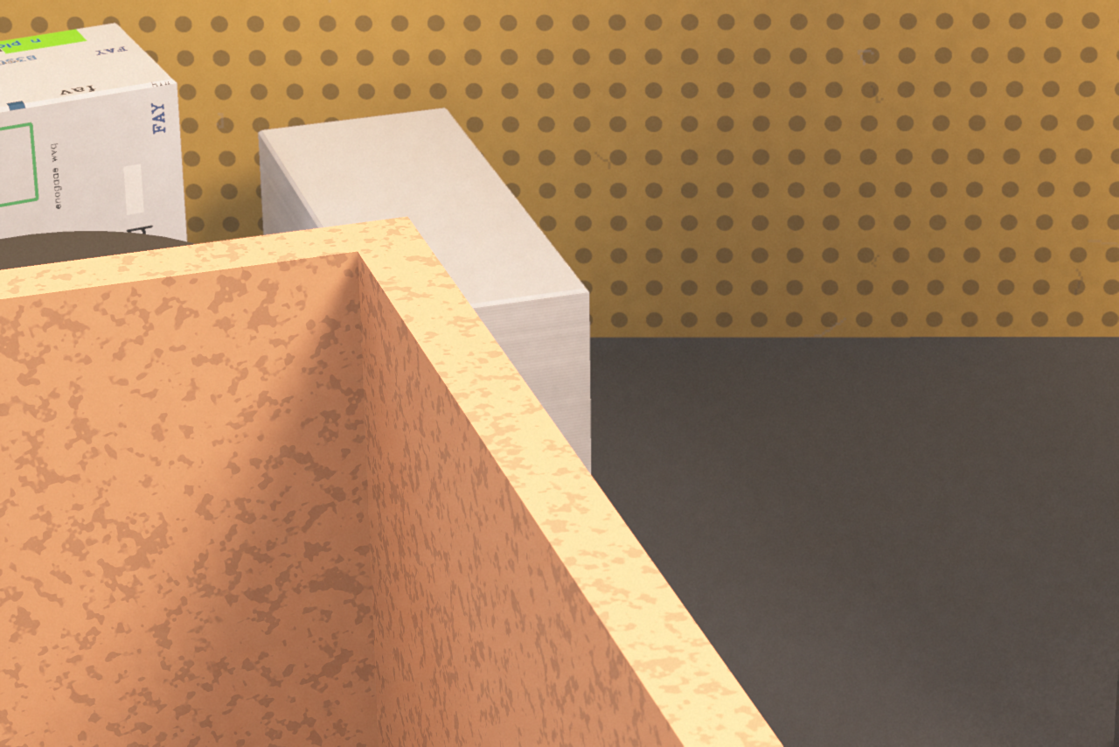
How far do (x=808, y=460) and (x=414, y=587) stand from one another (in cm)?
33.4

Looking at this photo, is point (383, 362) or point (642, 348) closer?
point (383, 362)

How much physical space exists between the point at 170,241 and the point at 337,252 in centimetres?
18.4

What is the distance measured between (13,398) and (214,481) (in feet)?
0.097

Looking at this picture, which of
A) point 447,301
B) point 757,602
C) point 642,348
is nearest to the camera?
point 447,301

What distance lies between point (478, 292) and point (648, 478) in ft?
0.266

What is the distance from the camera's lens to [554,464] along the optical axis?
1.309 ft

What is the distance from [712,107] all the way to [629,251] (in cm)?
4.1

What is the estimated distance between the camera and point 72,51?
761 millimetres

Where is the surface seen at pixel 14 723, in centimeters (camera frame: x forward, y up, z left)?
(46.7, -4.6, 7.2)

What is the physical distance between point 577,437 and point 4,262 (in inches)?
5.63

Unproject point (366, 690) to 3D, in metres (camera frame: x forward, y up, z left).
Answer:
(0.482, -0.043, 0.026)

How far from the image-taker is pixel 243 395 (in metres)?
0.458

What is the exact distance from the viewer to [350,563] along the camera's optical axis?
0.473 meters

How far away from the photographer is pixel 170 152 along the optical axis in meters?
0.751

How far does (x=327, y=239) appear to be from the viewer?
45.8 centimetres

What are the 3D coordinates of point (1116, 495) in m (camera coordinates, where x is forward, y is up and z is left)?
(0.759, -0.026, -0.119)

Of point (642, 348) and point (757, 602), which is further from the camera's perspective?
point (642, 348)

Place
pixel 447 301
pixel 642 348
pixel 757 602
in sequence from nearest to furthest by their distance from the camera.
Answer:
pixel 447 301 → pixel 757 602 → pixel 642 348

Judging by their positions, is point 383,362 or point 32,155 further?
point 32,155

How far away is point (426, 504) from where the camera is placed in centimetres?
43.7

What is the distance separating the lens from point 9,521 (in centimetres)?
45.5

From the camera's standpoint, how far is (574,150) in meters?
0.815
